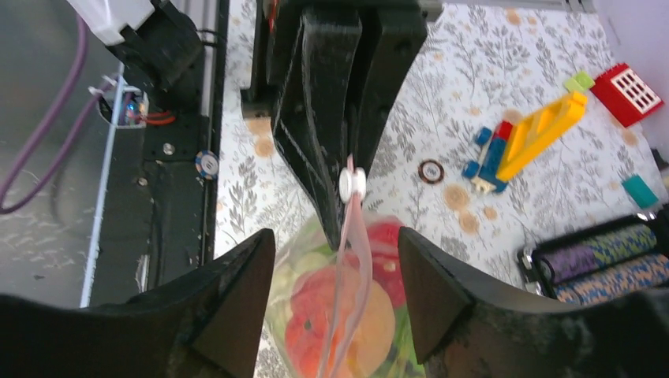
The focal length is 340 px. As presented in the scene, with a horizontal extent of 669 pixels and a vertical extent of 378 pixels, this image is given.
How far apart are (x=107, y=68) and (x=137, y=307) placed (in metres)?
0.56

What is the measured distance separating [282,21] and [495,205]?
456mm

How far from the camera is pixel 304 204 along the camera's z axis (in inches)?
18.27

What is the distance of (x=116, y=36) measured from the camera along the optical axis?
339 millimetres

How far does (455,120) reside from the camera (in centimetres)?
54.0

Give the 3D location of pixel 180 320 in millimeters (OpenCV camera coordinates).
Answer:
(-29, 23, 62)

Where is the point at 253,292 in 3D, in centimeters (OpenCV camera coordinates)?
(-2.8, 3.3, 11.1)

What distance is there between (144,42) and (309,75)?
1.002ft

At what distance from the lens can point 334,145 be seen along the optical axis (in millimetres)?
162

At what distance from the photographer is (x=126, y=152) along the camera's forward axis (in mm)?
453

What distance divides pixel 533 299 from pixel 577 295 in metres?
0.45

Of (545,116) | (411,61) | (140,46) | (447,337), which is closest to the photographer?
(447,337)

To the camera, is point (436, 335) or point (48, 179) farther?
point (48, 179)

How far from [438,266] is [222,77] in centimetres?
50.3

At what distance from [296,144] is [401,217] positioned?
312 millimetres

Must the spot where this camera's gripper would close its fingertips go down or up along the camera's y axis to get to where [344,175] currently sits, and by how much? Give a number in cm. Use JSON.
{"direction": "up", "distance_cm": 2.7}

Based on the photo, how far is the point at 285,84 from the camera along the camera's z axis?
6.44 inches

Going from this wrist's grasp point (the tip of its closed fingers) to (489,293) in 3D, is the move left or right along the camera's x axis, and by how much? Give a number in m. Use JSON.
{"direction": "right", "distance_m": 0.035}

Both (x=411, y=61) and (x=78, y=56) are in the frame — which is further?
(x=78, y=56)

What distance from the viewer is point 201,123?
48.0 centimetres

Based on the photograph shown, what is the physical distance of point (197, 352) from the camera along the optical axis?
6.9cm

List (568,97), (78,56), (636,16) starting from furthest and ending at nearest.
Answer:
(636,16) → (78,56) → (568,97)

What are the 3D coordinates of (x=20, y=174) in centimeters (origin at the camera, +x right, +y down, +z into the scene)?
(-40.2, -2.3, 42.7)

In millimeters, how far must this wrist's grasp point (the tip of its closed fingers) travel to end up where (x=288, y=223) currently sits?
312

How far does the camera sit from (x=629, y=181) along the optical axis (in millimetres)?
535

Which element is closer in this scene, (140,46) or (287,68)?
(287,68)

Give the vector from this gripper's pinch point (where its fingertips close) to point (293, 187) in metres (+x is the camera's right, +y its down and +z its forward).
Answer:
(-0.060, -0.026, 0.321)
